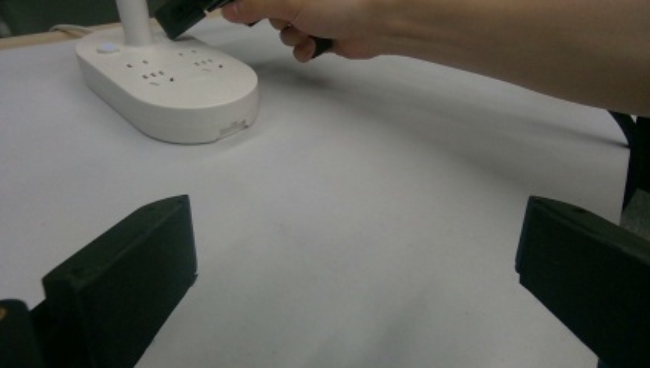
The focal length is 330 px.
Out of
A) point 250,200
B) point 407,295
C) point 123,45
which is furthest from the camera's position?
point 123,45

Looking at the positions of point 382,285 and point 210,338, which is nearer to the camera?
point 210,338

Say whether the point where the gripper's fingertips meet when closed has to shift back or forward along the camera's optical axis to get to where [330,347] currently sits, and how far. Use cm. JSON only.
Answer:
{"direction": "forward", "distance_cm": 3.6}

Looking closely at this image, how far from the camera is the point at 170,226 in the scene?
0.260 ft

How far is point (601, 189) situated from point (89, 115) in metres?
0.408

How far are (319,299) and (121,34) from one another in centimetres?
29.9

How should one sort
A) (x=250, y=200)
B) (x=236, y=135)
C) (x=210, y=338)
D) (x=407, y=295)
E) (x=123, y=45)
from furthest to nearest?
(x=123, y=45) > (x=236, y=135) > (x=250, y=200) > (x=407, y=295) > (x=210, y=338)

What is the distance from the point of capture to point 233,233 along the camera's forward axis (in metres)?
0.190

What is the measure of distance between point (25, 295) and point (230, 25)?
0.383m

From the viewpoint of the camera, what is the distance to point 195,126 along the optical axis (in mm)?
233

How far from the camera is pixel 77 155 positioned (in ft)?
0.723

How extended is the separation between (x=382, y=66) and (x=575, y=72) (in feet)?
0.691

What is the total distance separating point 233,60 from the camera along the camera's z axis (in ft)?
0.946

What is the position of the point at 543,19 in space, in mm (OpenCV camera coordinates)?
(141, -107, 213)

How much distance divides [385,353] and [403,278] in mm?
43

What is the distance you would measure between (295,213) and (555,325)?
152 mm

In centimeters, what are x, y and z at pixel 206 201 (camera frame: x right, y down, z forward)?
(-7.3, 1.1, 20.5)

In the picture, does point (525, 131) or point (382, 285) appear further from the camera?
point (525, 131)

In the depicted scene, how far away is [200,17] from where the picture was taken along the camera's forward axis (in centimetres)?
29.0

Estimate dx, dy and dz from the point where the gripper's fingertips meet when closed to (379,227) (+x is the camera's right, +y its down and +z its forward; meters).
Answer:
(0.024, 0.019, 0.093)

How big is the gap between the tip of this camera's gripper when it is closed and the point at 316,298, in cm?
7.4

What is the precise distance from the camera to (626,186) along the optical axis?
0.276 m

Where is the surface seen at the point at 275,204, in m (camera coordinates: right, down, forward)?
(-0.032, 0.013, 0.210)

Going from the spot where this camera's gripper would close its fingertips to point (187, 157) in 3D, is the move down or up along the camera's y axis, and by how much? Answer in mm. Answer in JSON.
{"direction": "up", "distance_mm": 27}

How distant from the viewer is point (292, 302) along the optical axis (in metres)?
0.163

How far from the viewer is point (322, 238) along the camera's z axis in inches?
7.68

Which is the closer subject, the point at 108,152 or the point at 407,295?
the point at 407,295
